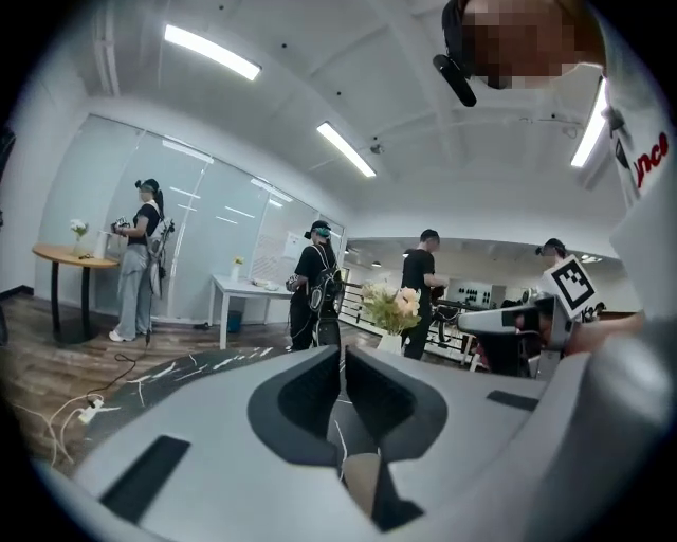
Distance to the spot at (361, 199) exceeds distance to the spot at (249, 259) by how much? (Unit: m) Round it.
1.7 m

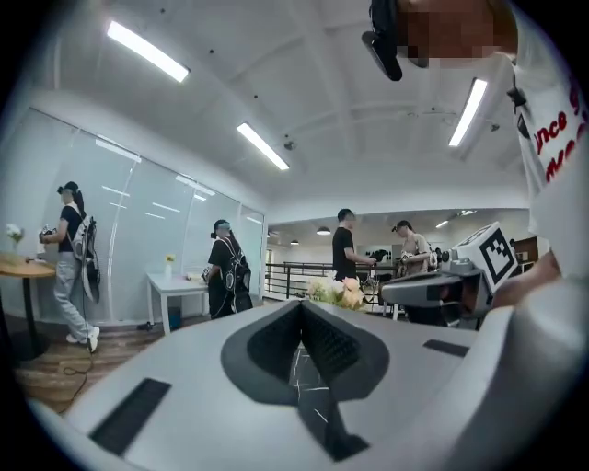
Distance to the spot at (272, 202) exceeds distance to the spot at (177, 213) by how much? (Unit: m) Round it.
2.2 m

